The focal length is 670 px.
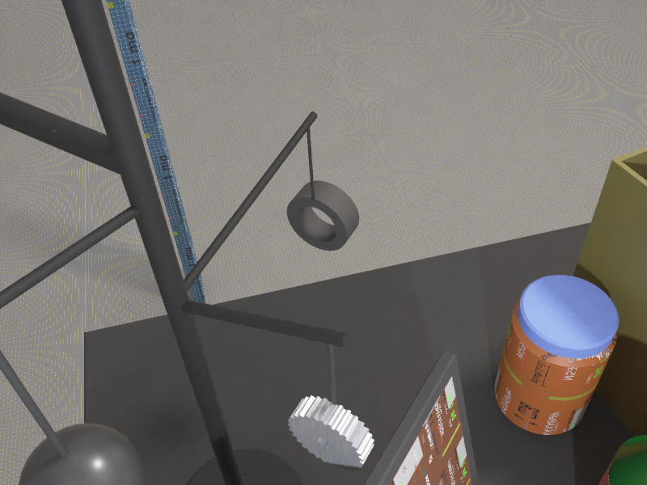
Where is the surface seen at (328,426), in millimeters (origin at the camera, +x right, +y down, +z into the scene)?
(3, 88, 323)

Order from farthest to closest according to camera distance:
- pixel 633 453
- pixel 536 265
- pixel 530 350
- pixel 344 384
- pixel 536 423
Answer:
1. pixel 536 265
2. pixel 344 384
3. pixel 536 423
4. pixel 530 350
5. pixel 633 453

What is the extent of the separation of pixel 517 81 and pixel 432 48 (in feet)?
1.333

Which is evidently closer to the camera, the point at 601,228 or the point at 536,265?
the point at 601,228

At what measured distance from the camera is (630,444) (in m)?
0.441

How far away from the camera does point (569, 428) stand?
565mm

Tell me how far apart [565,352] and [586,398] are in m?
0.076

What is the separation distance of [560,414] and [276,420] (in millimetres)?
238

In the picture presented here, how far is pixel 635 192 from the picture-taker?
470mm

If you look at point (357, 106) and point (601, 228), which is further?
point (357, 106)

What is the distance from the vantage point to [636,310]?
512mm

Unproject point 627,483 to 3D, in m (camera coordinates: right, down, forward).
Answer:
(0.193, 0.153, 0.426)

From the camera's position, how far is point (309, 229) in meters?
0.487

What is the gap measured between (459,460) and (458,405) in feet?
0.139

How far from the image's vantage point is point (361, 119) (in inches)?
98.27

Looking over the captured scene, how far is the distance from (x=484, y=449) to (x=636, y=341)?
0.151 metres

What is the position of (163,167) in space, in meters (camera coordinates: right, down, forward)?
(-0.368, -0.172, 1.548)

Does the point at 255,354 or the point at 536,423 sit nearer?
the point at 536,423

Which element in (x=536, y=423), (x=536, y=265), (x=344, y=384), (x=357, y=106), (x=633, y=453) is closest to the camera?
(x=633, y=453)

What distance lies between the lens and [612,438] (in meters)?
0.566

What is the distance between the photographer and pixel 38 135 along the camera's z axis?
28.8cm

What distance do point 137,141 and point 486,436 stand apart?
42.5cm

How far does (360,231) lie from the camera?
6.839ft
